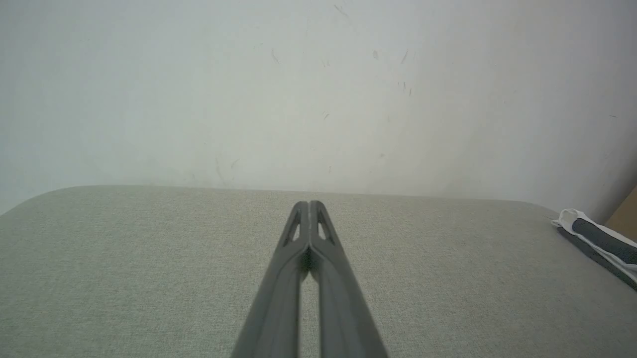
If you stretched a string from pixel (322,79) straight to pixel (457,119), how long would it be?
34.3 centimetres.
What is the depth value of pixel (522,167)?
68.5 centimetres.
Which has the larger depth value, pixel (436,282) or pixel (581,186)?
Pixel (581,186).
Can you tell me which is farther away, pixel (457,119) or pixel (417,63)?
Pixel (457,119).
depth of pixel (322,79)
49.2 centimetres.
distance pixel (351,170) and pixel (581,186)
80.3 centimetres.
